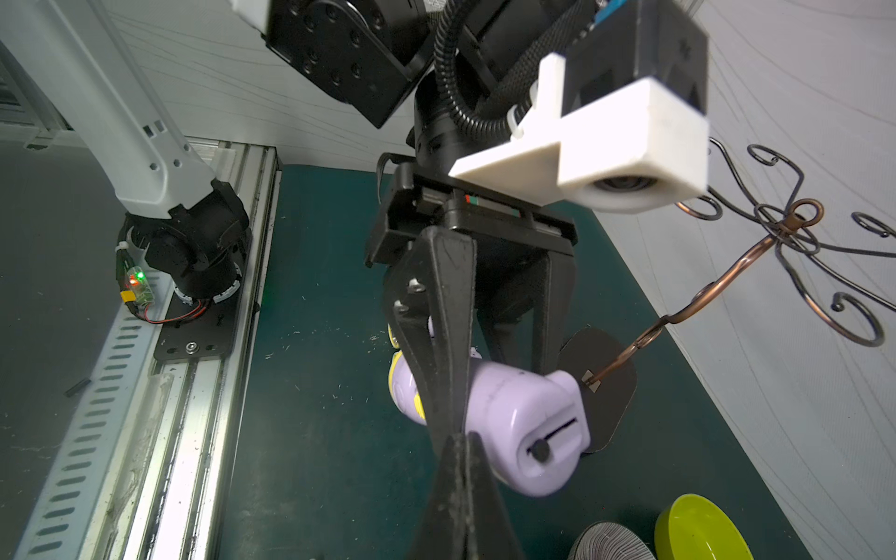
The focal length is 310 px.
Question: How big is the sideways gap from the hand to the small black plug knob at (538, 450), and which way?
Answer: Right: 2.4 centimetres

